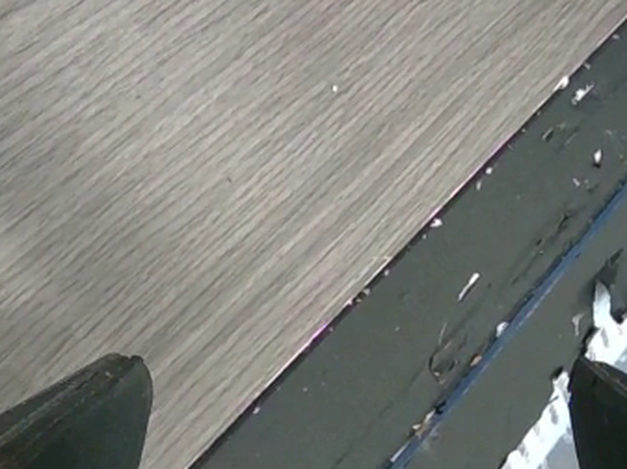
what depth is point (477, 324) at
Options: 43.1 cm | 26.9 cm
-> 26.9 cm
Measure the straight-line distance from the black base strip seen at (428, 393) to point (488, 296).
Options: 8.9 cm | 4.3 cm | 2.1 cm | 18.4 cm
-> 4.3 cm
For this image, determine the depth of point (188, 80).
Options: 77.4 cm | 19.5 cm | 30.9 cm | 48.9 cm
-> 19.5 cm
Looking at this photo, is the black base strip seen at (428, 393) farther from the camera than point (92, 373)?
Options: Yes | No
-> Yes
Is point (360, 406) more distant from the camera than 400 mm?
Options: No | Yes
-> No
